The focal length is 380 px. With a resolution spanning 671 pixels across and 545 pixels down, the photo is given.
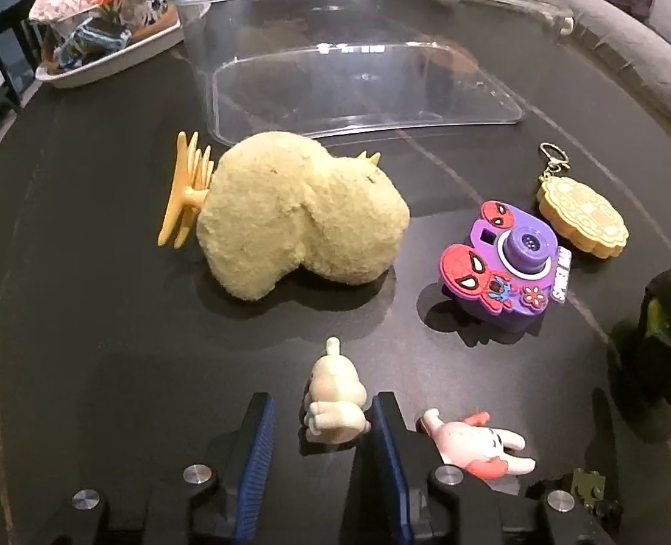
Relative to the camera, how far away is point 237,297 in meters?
0.14

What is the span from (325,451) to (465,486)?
0.06 metres

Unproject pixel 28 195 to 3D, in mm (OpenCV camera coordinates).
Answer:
(-212, -60, 194)

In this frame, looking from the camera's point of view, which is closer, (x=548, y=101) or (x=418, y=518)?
(x=418, y=518)

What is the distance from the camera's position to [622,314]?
0.15 m

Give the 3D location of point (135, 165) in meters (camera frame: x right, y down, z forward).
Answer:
(-0.121, -0.068, 0.202)

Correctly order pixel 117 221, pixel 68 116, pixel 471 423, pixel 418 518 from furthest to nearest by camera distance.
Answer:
1. pixel 68 116
2. pixel 117 221
3. pixel 471 423
4. pixel 418 518

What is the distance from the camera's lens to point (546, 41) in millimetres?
172

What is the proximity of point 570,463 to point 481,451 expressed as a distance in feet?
0.17

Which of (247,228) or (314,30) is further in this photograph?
(314,30)

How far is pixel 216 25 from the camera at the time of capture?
137 mm

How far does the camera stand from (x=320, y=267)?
5.37 inches

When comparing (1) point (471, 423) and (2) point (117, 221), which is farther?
(2) point (117, 221)

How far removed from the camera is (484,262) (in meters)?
0.14

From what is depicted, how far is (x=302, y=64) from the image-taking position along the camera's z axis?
0.548 feet

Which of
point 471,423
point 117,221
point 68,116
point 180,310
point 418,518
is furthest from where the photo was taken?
point 68,116

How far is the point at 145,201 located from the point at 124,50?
210mm

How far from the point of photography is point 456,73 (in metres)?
0.19

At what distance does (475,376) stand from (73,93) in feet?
1.34

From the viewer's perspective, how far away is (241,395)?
129 mm

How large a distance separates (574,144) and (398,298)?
0.20m

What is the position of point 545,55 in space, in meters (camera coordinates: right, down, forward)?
(0.132, -0.141, 0.182)

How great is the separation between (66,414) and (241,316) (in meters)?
0.09
